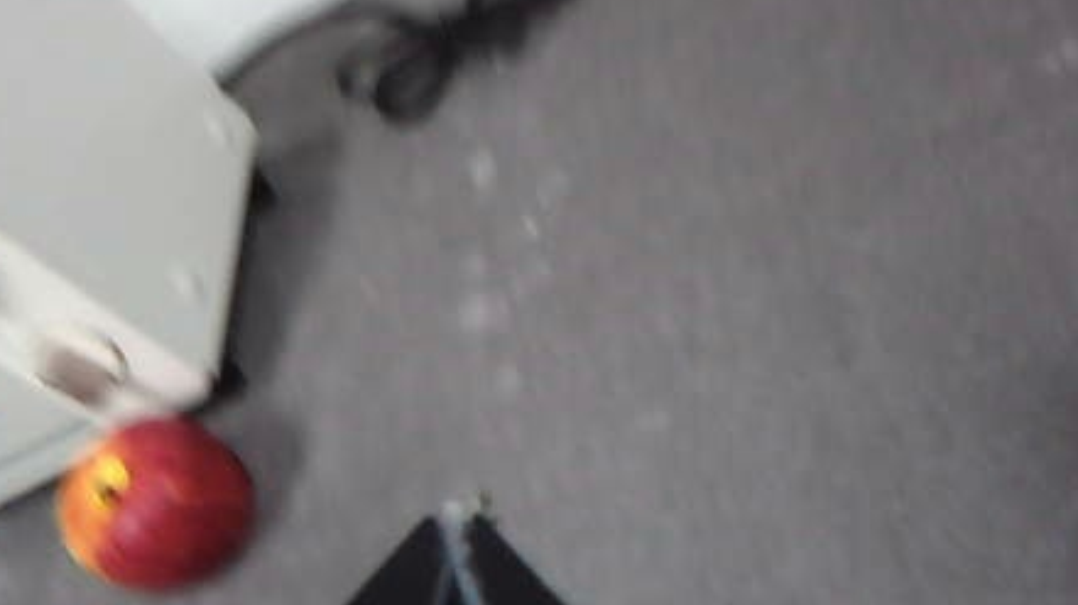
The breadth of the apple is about 7.4 centimetres.
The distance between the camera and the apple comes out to 43.6 centimetres.
